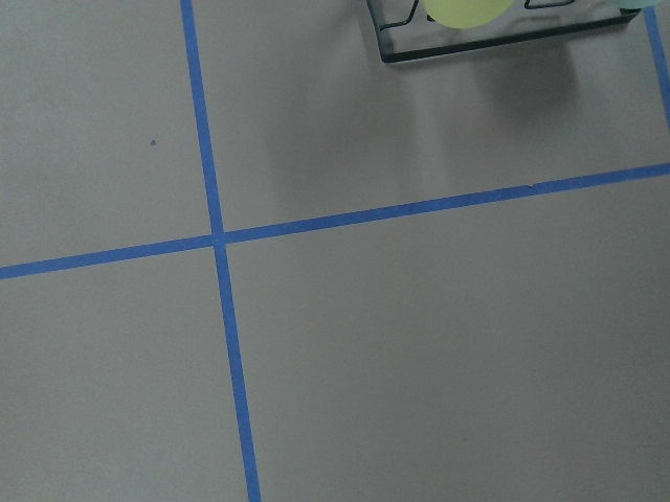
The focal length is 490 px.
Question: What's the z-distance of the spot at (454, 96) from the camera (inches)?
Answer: The depth is 16.6 inches.

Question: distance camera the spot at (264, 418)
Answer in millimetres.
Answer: About 403 millimetres from the camera.

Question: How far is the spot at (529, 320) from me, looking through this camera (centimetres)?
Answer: It's 40.9 centimetres away.

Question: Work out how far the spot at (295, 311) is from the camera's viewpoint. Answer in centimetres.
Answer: Maybe 41.0 centimetres.

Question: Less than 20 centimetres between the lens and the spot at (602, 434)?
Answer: No.

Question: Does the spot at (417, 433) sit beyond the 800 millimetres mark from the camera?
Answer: No.

